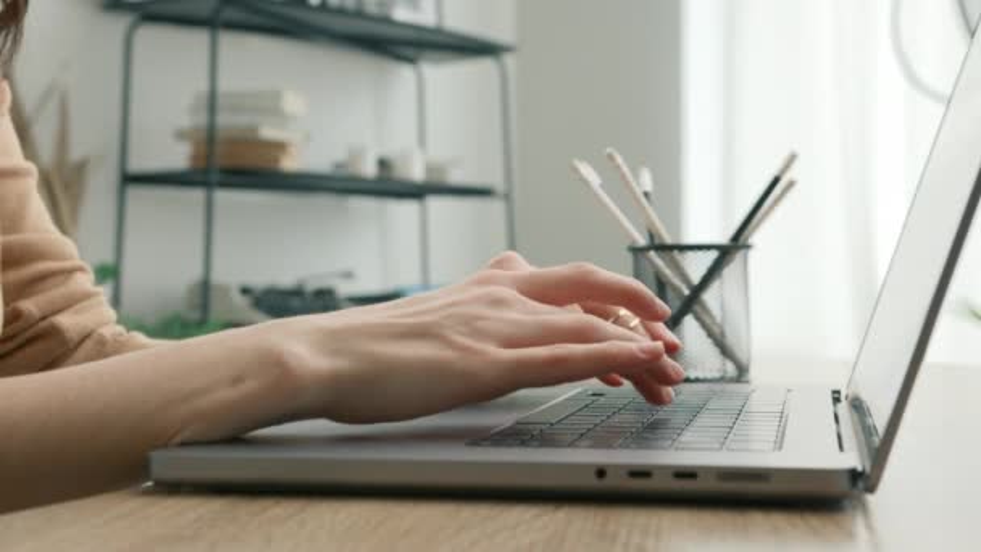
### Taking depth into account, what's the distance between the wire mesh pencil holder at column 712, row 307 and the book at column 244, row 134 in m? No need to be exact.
1.6

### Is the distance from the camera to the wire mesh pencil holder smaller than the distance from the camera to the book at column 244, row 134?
Yes

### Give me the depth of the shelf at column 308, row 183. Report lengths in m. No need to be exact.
3.3

